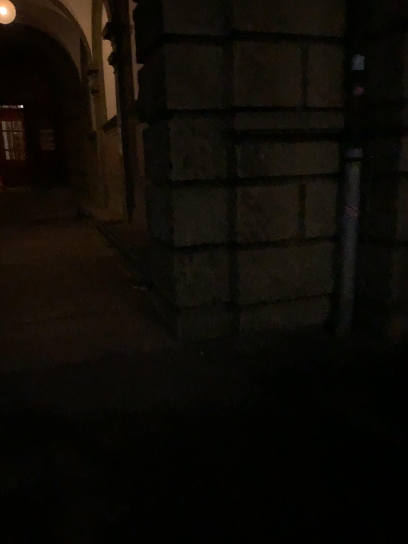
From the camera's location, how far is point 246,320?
3.76 metres

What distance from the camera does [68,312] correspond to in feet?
14.5

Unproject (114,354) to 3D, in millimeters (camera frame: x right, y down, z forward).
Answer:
(-688, 692, 3535)

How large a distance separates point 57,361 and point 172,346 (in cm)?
88

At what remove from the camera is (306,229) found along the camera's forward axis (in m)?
3.71

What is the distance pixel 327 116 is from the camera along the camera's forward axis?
3.56 m

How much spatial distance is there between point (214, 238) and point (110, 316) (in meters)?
1.41

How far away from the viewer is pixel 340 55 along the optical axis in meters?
3.46

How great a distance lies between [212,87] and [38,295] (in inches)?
114

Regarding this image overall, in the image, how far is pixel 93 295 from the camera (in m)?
4.92

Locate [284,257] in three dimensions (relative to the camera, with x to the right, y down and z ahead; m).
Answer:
(0.67, -0.07, 3.71)

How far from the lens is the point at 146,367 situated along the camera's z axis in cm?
331

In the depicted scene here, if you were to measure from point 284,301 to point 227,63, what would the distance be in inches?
75.3

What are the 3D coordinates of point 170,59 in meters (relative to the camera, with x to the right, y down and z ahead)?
(-0.24, -1.48, 3.26)

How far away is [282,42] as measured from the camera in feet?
10.9

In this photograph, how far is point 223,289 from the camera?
12.1 feet
